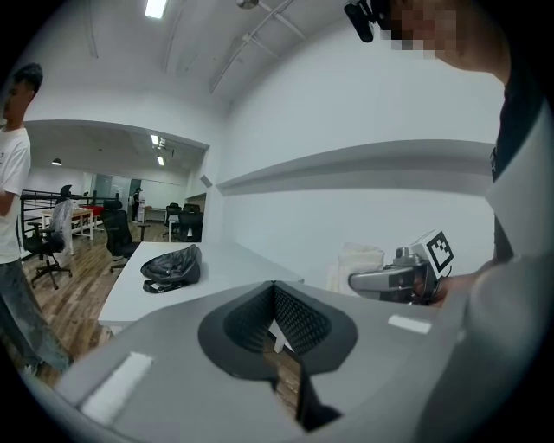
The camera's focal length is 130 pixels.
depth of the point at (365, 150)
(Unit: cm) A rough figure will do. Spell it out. fifty-one centimetres
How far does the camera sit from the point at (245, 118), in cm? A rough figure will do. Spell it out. one hundred thirty-nine centimetres
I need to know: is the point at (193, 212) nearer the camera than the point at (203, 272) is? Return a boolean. false
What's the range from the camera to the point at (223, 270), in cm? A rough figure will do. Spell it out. seventy-eight centimetres
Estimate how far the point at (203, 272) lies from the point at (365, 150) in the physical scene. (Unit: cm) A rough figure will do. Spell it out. one hundred nine centimetres
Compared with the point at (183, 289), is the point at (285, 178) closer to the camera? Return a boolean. false
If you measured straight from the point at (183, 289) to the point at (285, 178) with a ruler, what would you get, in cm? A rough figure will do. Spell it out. ninety-nine centimetres
